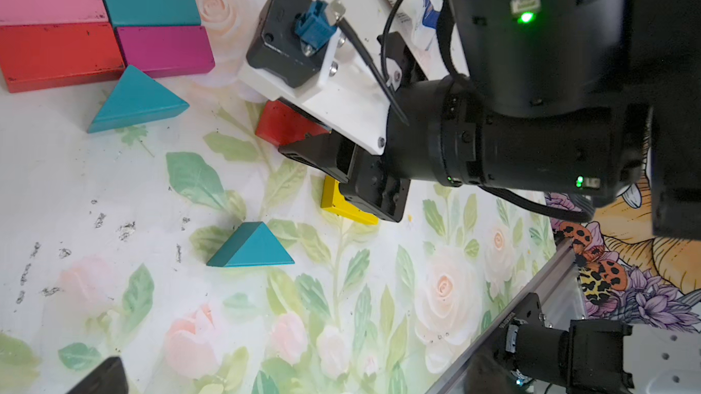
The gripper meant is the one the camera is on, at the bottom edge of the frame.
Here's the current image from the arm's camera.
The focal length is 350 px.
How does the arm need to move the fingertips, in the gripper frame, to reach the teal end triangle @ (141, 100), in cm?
9.4cm left / 3.5cm up / 14.3cm forward
